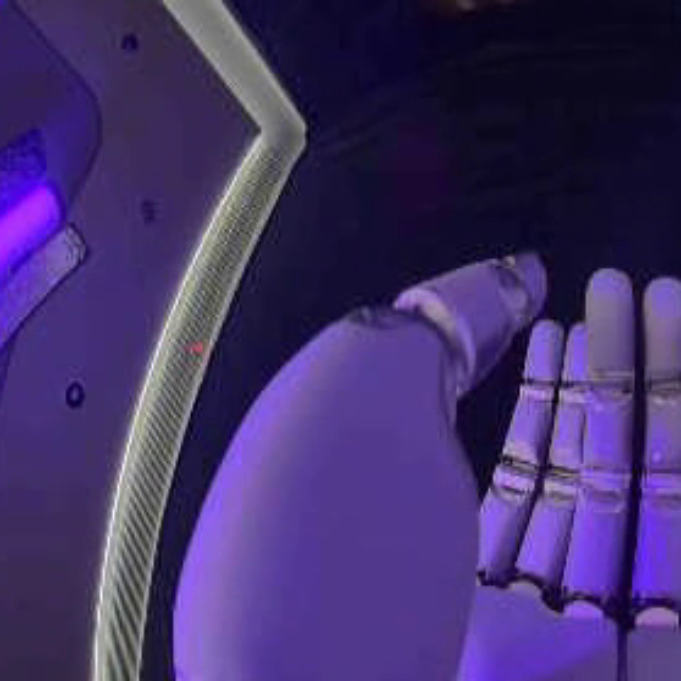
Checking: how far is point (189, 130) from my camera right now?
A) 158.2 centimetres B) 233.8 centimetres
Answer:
A)
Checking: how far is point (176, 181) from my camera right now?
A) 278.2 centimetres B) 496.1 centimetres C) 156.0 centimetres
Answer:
C)
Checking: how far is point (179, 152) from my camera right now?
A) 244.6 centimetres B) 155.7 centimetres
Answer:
B)
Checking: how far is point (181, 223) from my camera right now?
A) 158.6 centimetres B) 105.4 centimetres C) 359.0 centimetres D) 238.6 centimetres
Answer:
A)
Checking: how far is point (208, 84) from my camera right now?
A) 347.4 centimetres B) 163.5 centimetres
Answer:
B)
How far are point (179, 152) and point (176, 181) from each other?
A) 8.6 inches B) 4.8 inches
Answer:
B)
